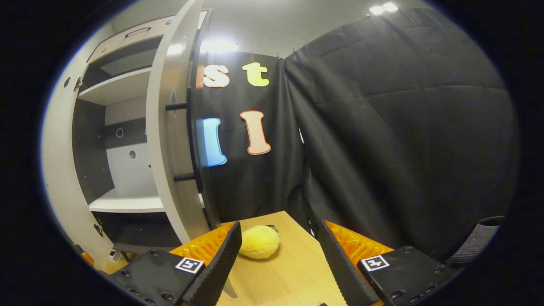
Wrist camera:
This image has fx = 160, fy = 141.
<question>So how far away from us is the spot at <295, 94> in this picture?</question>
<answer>107.9 cm</answer>
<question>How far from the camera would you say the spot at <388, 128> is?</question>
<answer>52.0 cm</answer>
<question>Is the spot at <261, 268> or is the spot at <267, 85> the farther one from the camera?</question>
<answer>the spot at <267, 85></answer>
